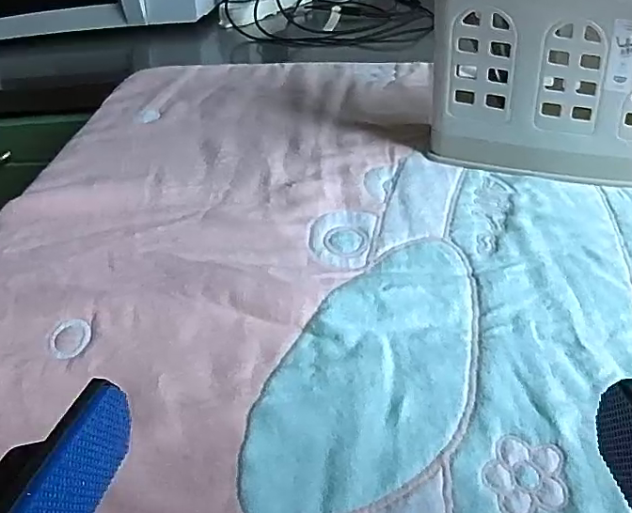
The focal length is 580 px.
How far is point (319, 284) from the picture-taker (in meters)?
0.315

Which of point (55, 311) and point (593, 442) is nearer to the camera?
point (593, 442)

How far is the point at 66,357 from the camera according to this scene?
27.9cm

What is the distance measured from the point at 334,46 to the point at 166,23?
0.844ft

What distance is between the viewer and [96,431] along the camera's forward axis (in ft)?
0.330

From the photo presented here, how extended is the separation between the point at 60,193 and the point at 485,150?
31.3cm

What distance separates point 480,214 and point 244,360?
0.182m

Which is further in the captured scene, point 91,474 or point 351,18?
point 351,18

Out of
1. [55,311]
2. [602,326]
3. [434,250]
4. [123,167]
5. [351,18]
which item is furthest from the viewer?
[351,18]

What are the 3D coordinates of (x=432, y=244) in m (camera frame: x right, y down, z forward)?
(0.068, -0.007, 0.338)

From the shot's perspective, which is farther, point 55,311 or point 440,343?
point 55,311

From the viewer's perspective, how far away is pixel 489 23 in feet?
1.118

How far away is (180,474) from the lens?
226mm

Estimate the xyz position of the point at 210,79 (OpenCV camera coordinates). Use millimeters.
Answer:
(-109, -177, 560)

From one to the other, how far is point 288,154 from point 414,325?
193 millimetres

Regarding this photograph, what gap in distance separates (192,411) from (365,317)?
99mm

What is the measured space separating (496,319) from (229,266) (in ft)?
0.493

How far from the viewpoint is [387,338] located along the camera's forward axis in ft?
0.929

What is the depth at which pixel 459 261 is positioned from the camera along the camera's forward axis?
0.325m

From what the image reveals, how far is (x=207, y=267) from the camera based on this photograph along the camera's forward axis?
33.0 centimetres

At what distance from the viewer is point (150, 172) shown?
419 millimetres

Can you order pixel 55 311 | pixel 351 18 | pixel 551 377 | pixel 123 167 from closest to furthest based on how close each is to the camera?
1. pixel 551 377
2. pixel 55 311
3. pixel 123 167
4. pixel 351 18

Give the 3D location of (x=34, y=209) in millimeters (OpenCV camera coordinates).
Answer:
(-205, -31, 385)
